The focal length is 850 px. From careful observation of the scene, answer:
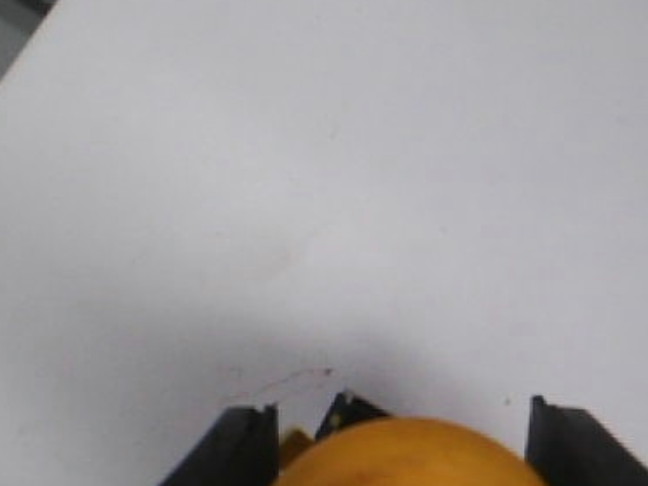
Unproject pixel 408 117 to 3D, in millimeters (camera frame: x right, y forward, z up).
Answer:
(20, 197, 29)

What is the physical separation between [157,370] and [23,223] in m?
0.04

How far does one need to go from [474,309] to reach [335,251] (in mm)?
34

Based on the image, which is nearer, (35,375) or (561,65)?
(35,375)

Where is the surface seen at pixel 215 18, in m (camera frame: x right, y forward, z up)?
(-0.024, 0.196, 0.050)

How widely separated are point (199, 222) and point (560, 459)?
0.10m

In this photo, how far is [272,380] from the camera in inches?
7.34

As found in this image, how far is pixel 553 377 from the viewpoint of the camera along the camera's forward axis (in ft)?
0.63

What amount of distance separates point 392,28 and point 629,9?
59 millimetres

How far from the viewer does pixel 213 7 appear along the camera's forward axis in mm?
197

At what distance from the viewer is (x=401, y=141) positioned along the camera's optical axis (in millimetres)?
196

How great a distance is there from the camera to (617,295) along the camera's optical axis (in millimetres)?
195

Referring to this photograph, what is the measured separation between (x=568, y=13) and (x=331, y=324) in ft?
0.31

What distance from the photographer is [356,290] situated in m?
0.19

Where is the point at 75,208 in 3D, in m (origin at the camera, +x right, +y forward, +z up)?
(-0.052, 0.188, 0.007)

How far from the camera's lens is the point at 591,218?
0.648 ft

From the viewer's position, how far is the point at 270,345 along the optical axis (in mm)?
187

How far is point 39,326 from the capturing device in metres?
0.18

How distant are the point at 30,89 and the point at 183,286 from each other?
0.05 m
